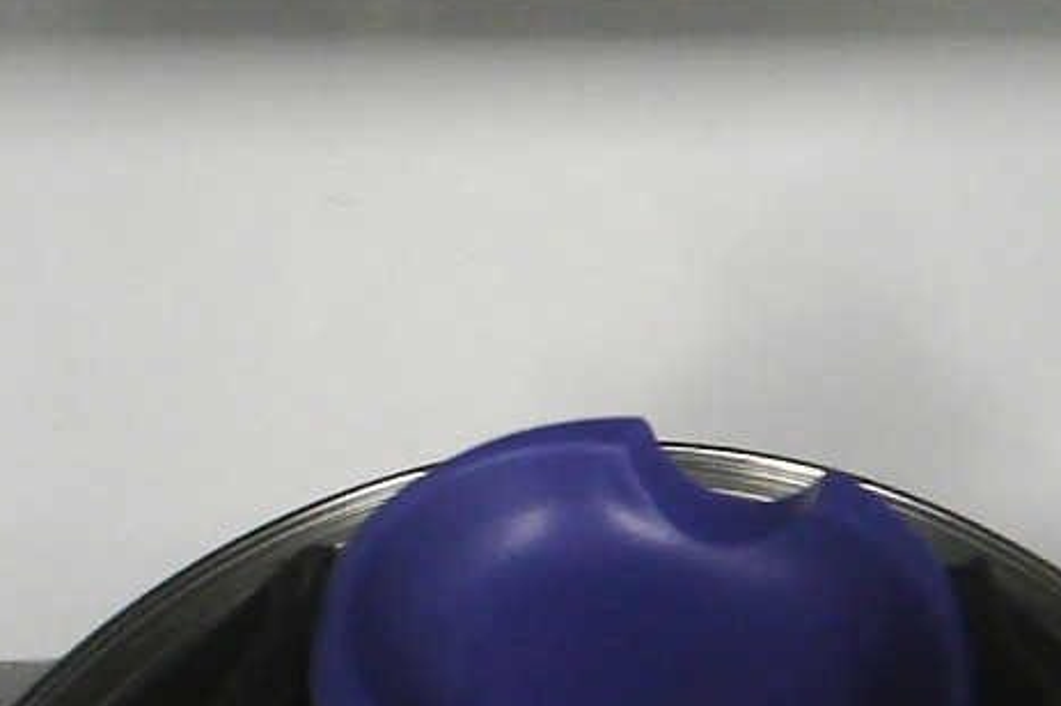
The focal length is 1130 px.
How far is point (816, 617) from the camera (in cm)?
11.1
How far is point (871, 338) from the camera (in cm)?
43.8
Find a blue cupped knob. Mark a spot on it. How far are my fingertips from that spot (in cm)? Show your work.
Where the fingertips would meet: pixel (636, 633), depth ≈ 11.6 cm
Blue cupped knob: pixel (610, 679), depth ≈ 10.7 cm
Ahead = object depth - fingertip depth = 10.7 - 11.6 = -0.9 cm
Right of the fingertips ≈ -0.2 cm
Down from the fingertips ≈ 0.2 cm
Straight-line distance = √(ahead² + right² + down²) = √((-0.9)² + (-0.2)² + 0.2²) = 0.9 cm
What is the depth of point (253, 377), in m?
0.421
